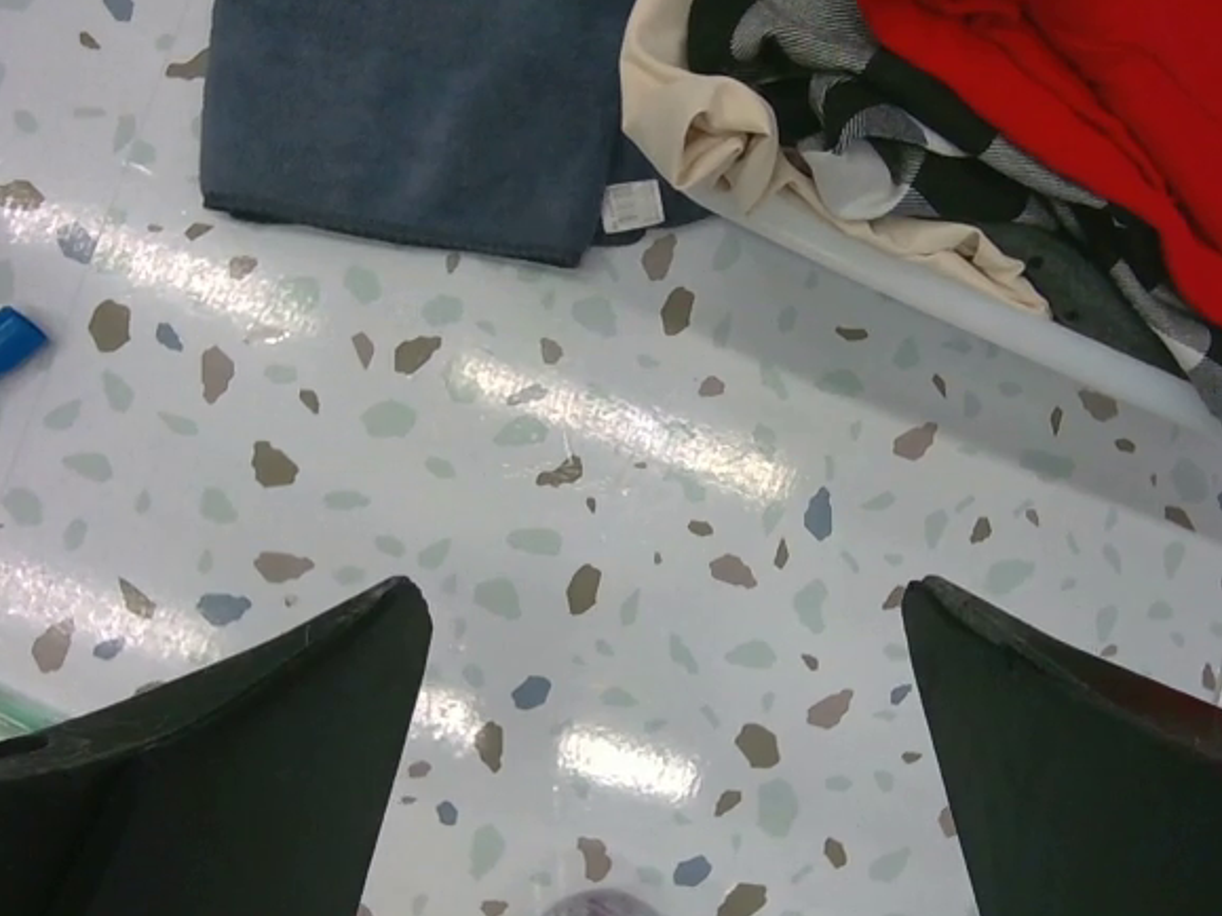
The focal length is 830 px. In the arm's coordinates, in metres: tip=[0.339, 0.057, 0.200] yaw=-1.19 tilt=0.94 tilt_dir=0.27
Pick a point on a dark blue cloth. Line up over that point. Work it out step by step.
Dark blue cloth: pixel (408, 104)
Spot straight below the gripper: (596, 553)
Offset right in the image: about -0.075 m
Offset up in the image: about 0.171 m
Image right, in the arm's axes = (cos(yaw), sin(yaw)) = (cos(-1.19), sin(-1.19)) = (0.372, -0.928)
Image up, in the arm's axes = (-sin(yaw), cos(yaw)) = (0.928, 0.372)
Move = offset right * image right + offset up * image up = -0.075 * (0.372, -0.928) + 0.171 * (0.928, 0.372) = (0.131, 0.133) m
Goal = tip + move = (0.339, 0.057) + (0.131, 0.133) = (0.470, 0.190) m
Distance to move = sqrt(0.131^2 + 0.133^2) = 0.187 m
Lined up before the move (within 0.02 m)? 0.187 >= 0.02, so no
